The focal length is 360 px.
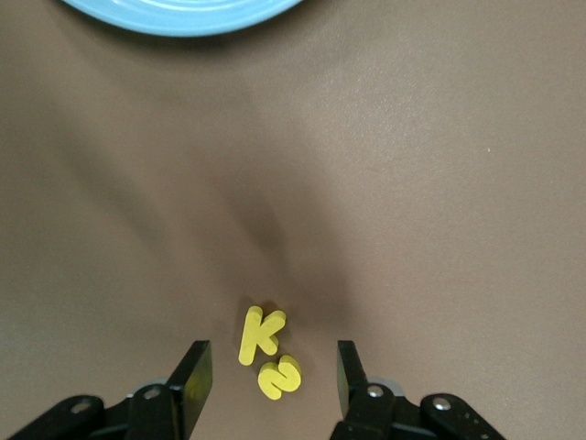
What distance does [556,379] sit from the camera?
20.3 cm

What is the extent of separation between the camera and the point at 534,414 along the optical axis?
0.208 m

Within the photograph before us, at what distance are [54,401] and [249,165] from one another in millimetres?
190

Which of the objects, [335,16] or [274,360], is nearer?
[335,16]

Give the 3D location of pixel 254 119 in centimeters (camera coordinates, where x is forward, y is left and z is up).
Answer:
(18.0, 2.1, 5.3)

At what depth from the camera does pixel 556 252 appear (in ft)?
0.620

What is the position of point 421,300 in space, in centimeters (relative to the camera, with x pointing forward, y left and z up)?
(19.7, -7.0, -4.2)

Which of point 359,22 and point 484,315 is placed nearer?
point 359,22

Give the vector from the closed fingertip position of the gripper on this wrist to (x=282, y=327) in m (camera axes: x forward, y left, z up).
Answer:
(0.039, -0.003, 0.003)

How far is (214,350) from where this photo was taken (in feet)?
0.681

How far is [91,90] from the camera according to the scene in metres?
0.180

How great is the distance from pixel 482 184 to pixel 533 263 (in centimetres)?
5.3

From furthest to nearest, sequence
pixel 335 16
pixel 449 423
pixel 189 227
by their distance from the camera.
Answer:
pixel 189 227 → pixel 335 16 → pixel 449 423

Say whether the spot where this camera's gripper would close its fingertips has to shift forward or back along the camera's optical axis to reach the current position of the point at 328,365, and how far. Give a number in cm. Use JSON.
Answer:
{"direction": "forward", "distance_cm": 4.3}

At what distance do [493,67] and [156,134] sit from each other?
6.79 inches

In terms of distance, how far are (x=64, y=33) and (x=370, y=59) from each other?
0.498 ft

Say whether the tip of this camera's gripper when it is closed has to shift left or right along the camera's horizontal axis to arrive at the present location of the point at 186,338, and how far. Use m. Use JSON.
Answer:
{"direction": "left", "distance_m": 0.054}

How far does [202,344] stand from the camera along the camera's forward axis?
0.501 ft

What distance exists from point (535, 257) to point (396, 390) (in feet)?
0.349

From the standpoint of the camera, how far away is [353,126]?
0.589 feet

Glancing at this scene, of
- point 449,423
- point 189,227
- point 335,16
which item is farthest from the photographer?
point 189,227

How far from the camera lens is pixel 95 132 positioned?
18.4 centimetres

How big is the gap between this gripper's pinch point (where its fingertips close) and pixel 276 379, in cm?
4.5

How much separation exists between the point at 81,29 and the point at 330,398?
0.786 feet

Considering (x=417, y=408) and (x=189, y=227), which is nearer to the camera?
(x=417, y=408)

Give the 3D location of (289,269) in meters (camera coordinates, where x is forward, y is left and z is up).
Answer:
(0.196, 0.003, -0.025)

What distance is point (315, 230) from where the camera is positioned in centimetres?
19.1
